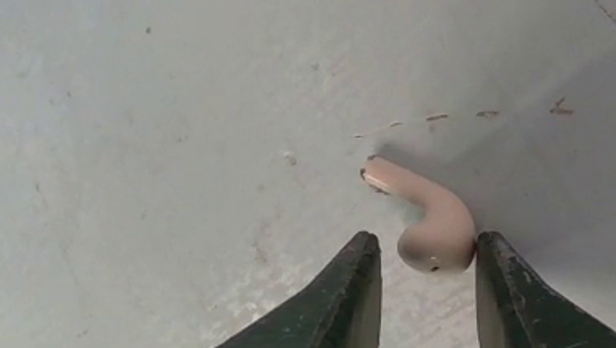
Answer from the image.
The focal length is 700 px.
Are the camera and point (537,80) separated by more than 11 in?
no
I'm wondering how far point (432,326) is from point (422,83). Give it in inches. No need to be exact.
2 in
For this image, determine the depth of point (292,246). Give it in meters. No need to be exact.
0.18 m
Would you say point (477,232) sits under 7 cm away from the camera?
no
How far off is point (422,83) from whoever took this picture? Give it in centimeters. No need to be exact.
14 cm
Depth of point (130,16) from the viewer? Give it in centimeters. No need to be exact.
18 cm
